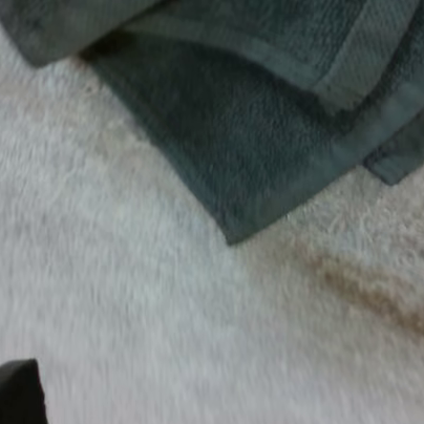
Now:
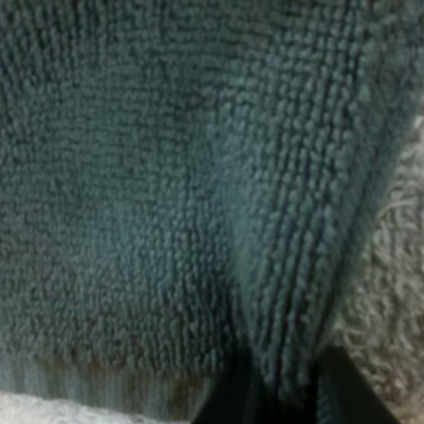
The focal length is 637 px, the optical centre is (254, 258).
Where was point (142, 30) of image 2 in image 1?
out of view
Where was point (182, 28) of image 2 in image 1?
out of view
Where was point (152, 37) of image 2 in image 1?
out of view
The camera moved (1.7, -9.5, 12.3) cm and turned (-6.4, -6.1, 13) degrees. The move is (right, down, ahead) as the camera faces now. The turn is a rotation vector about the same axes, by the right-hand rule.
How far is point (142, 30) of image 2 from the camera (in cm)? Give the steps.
Match in image 1: out of view, so can't triangulate
Estimated depth ≈ 12.7 cm
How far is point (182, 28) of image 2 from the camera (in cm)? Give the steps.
Match in image 1: out of view, so can't triangulate
Estimated depth ≈ 12.5 cm
